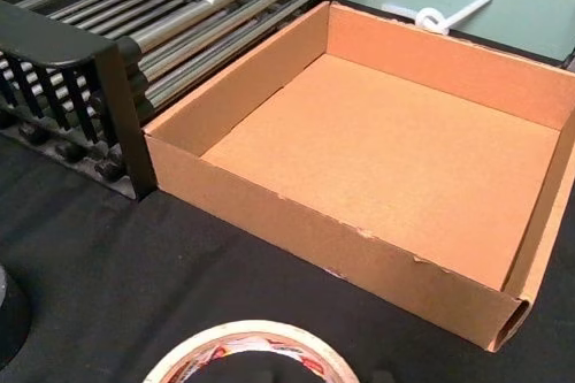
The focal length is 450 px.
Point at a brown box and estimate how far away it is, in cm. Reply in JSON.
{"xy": [393, 153], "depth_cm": 28.7}
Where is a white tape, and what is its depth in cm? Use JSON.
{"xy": [230, 338], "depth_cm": 19.3}
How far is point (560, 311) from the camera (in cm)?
21.5
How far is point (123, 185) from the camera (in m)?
0.26
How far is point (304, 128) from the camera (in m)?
0.30
